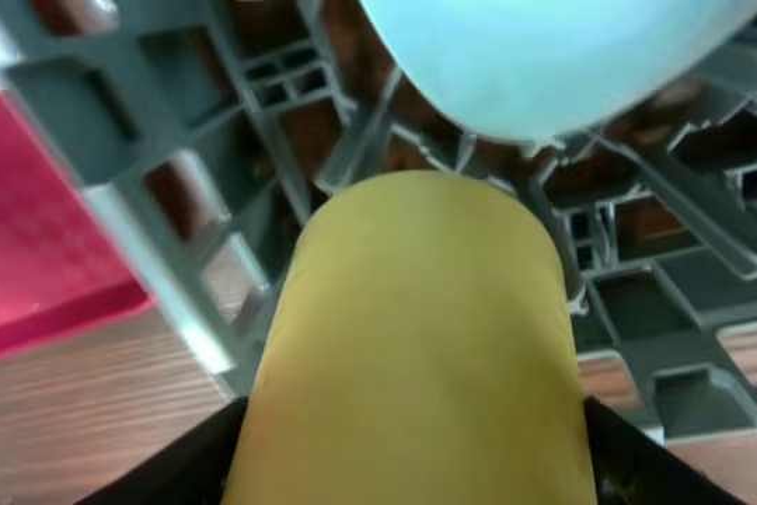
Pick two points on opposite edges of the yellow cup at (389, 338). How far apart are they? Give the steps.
Actual span ~ 6.0 cm
Edge pixels: (268, 338), (572, 338)
Apparent span = 572 - 268 = 304 px
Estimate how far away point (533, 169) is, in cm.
20.6
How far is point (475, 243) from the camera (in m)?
0.089
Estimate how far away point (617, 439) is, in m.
0.073
